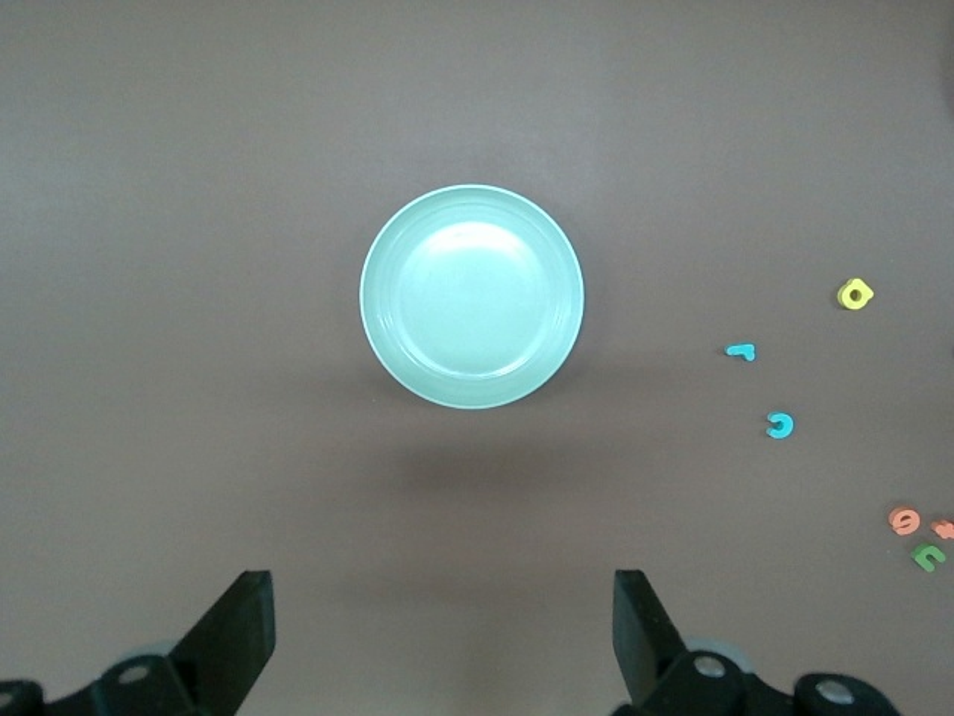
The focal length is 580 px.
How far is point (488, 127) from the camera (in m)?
0.507
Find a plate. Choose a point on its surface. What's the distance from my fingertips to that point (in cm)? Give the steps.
Where the fingertips would meet: pixel (445, 582), depth ≈ 16.4 cm
Plate: pixel (471, 279), depth ≈ 52.5 cm
Ahead = object depth - fingertip depth = 52.5 - 16.4 = 36.1 cm
Right of the fingertips ≈ 0.1 cm
Down from the fingertips ≈ -13.9 cm
Distance = √(ahead² + right² + down²) = √(36.1² + 0.1² + (-13.9)²) = 38.7 cm
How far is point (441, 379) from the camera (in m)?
0.536
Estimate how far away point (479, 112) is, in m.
0.505
